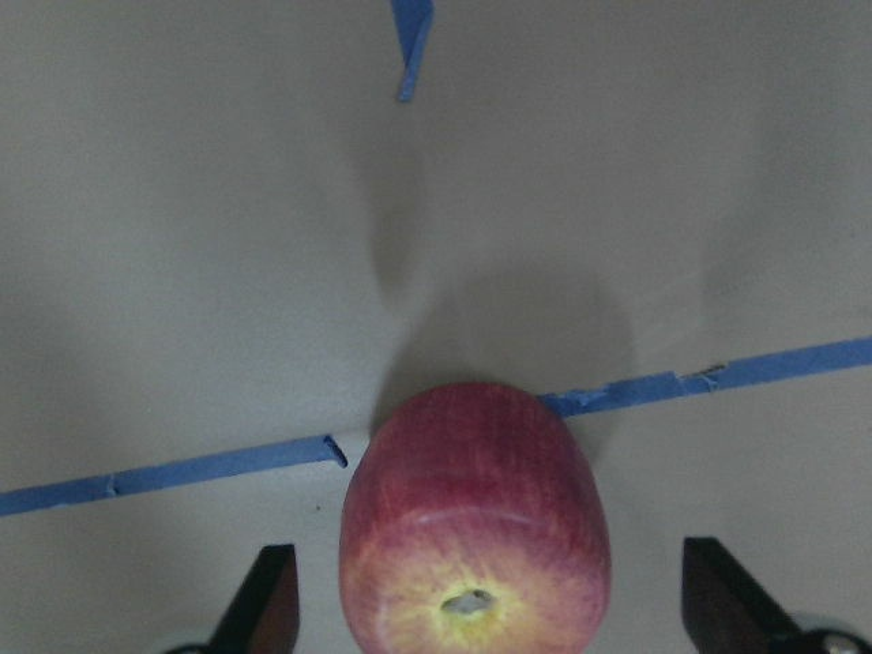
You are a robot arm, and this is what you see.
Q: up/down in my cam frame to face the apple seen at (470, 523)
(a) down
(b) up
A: b
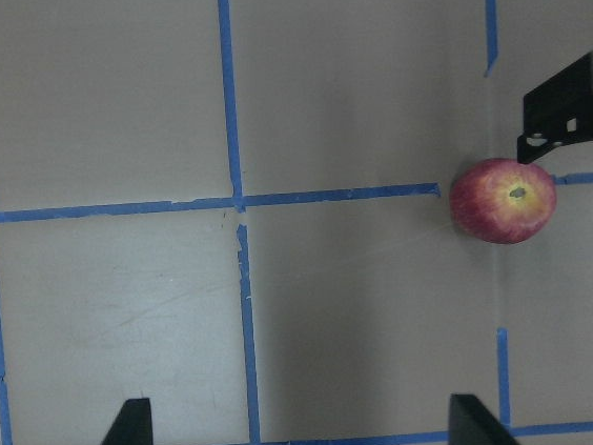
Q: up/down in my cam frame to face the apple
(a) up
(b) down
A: a
